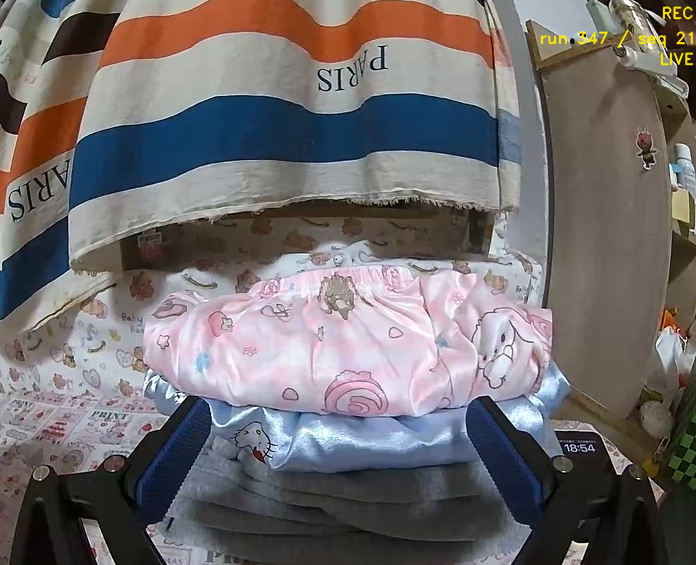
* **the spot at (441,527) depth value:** 4.7 inches
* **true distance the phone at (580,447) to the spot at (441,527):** 7.7 inches
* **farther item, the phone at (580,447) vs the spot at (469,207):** the spot at (469,207)
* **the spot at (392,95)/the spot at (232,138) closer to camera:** the spot at (232,138)
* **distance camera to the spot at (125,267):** 11.0 inches
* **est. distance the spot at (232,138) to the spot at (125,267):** 7.5 inches
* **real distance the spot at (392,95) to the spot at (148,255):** 13.0 inches
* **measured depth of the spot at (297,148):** 11.7 inches
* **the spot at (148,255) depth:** 12.5 inches
